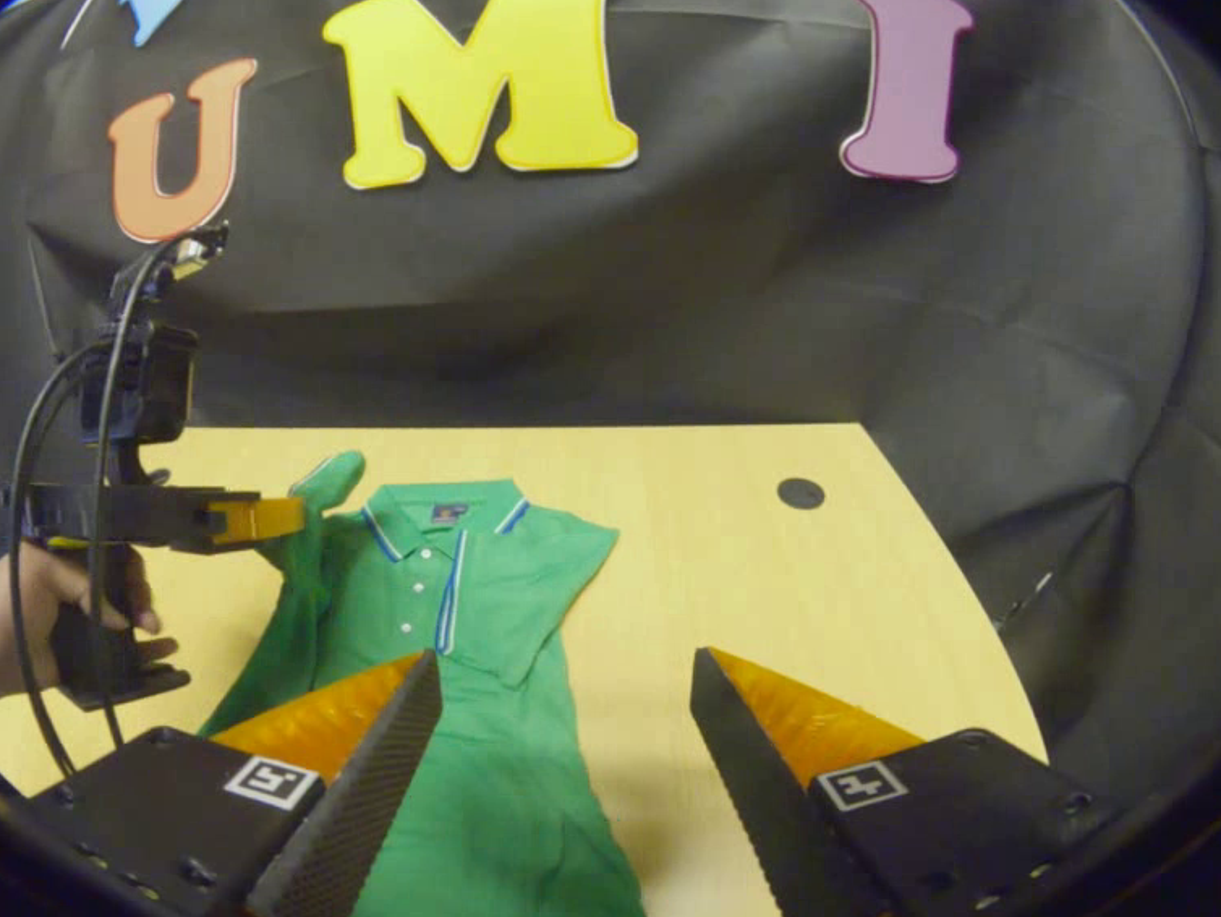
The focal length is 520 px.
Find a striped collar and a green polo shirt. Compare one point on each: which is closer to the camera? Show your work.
Striped collar: pixel (481, 506), depth ≈ 51.6 cm
Green polo shirt: pixel (454, 571), depth ≈ 43.8 cm
Depths: 43.8 < 51.6
Closer to the camera: green polo shirt
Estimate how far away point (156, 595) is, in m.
0.38
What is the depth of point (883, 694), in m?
0.31
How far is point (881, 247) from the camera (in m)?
0.47
